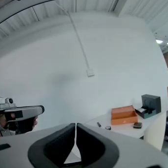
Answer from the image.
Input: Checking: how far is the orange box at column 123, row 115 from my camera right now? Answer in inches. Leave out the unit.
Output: 27.0
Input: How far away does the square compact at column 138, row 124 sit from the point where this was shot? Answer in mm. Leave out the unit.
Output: 468
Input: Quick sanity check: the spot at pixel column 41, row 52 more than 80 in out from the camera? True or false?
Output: false
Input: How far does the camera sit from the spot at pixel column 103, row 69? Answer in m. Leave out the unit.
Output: 0.994
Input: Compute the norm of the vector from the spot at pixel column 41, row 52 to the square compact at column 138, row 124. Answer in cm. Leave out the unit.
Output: 134.5
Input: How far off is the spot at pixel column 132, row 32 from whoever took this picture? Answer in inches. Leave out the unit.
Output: 46.6
